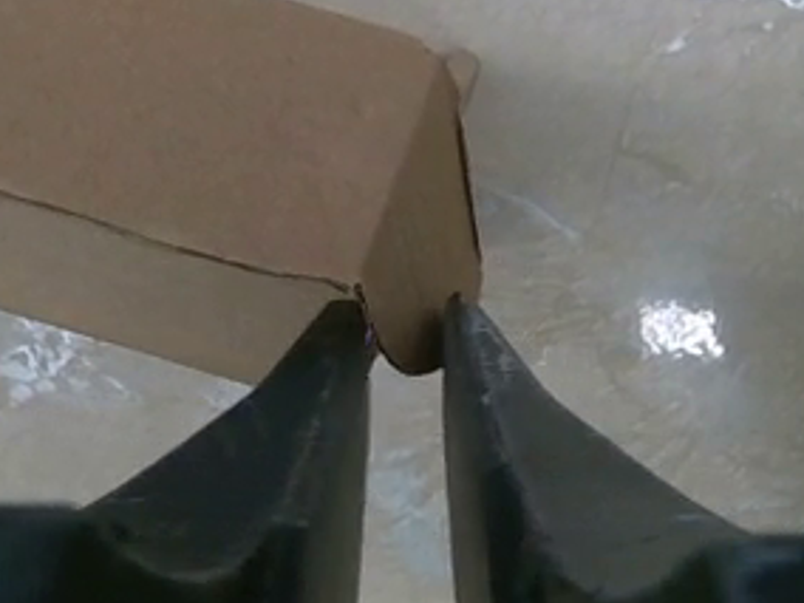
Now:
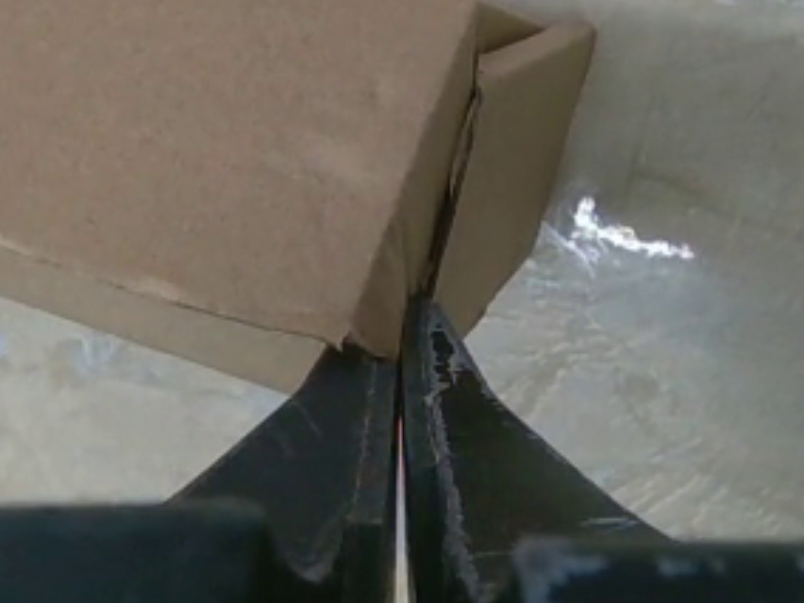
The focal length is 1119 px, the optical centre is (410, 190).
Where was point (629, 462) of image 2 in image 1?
[617, 432]
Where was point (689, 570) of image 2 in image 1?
on the gripper
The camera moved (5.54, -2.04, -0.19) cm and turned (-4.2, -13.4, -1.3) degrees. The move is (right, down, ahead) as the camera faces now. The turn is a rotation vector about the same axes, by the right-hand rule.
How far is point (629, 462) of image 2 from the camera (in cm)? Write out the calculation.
Same point in image 1: (617, 432)
Lens distortion: small
With the camera's turn undone = (617, 432) rotated by (4.2, 13.4, 1.3) degrees = (895, 370)
Shift in x = 895 - 629 = 266 px
Pixels from centre = 895 - 410 = 485 px
Depth = (focal length · move right - pixels from centre · move ahead) / shift = (1119 · 5.54 - 485 · (-0.19)) / 266 = (6199.26 - (-92.15)) / 266 = 6291.41 / 266 = 23.7 cm
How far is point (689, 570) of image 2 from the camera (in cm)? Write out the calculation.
Same point in image 1: it moves with the camera, so can't triangulate
Estimated depth ≈ 3.3 cm
